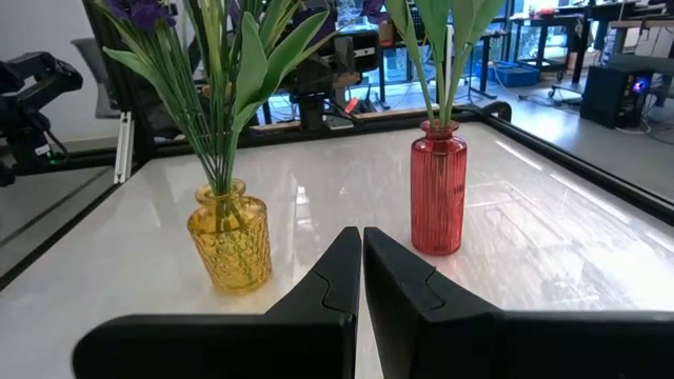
camera to the point at 556,220 distance pls
No need to be exact. Reply in plain English. -> Somewhere near 38cm.
Give me the range from the camera to the point at 273,184. No need to be exact. Reply in plain English. -> Its depth is about 55cm.
What's the z-distance of the point at 362,124 from the camera? No need to be exact. Reply in plain English. -> That's 73cm.
Give me the range from the camera to the point at 606,71. No need to be exact. Reply in plain English. -> Estimated at 282cm.
Distance between the point at 407,135 and the point at 556,220 please
No need to be exact. Reply in plain English. -> Somewhere around 36cm.
the point at 407,135 further than 50cm from cam
(yes/no) -> yes
For the log: distance between the point at 606,71 and the point at 273,184? No need to be exact. Reply in plain English. -> approx 342cm
From the camera, how far is the point at 313,153? No need to be exact. Reply in plain English. -> I'd say 65cm.
